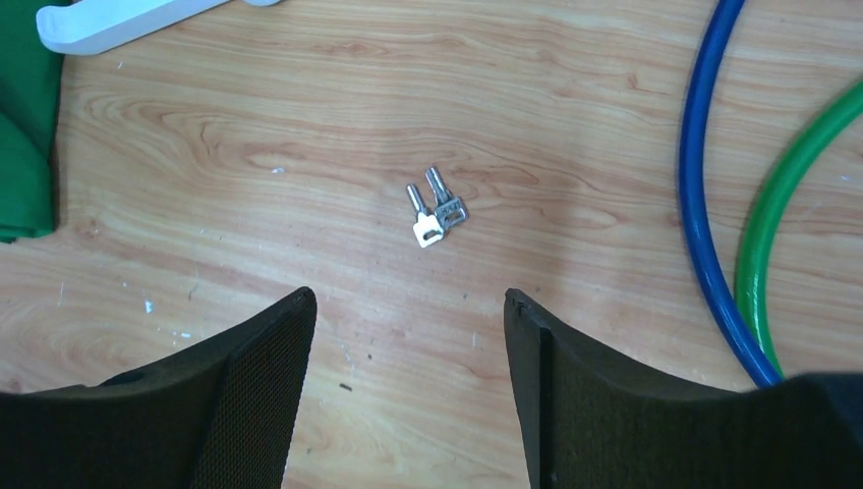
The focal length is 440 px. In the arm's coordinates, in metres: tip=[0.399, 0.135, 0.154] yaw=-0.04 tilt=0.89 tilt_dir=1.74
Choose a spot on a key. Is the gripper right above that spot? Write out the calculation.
Key: at (426, 228)
Going straight down, the gripper lands at: (472, 271)
Error right in the image ≈ -0.029 m
Error up in the image ≈ 0.028 m
Image right, in the arm's axes = (cos(yaw), sin(yaw)) = (cos(-0.04), sin(-0.04)) = (0.999, -0.040)
Image up, in the arm's axes = (-sin(yaw), cos(yaw)) = (0.040, 0.999)
Move = error right × image right + error up × image up = -0.029 × (0.999, -0.040) + 0.028 × (0.040, 0.999) = (-0.028, 0.029) m
Goal = tip + move = (0.399, 0.135) + (-0.028, 0.029) = (0.371, 0.164) m
Length of the move = √((-0.028)² + 0.029²) = 0.040 m
Lined up (within 0.02 m)? 0.040 ≥ 0.02, so no
